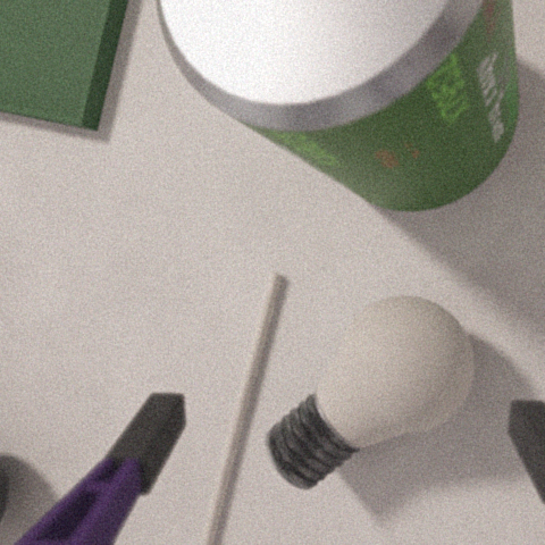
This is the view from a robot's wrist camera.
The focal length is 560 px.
Prompt: Which way is the point at (528, 382) from the gripper, left or right?
Response: Right.

Prompt: how far left or right do the fingers have to go to be in line with the bulb near (376, 388)
Response: Right: 0.8 centimetres.

Prompt: How far left/right must the TCP travel to sit in line with the point at (172, 173)?
Response: Left: 7.8 centimetres.

Prompt: Tell me the sideways distance I'd have to cover to line up with the point at (419, 321).
Response: Right: 2.1 centimetres.

